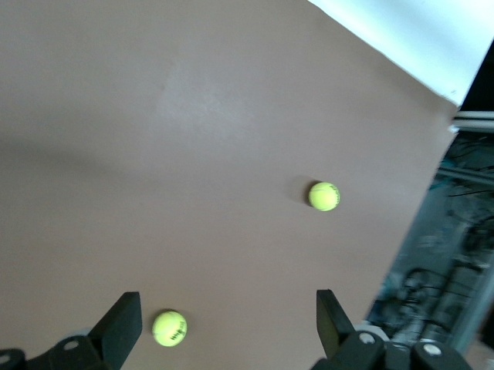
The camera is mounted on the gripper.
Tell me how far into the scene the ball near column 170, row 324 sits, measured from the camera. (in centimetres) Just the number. 63.0
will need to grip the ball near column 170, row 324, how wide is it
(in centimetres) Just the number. 7.2
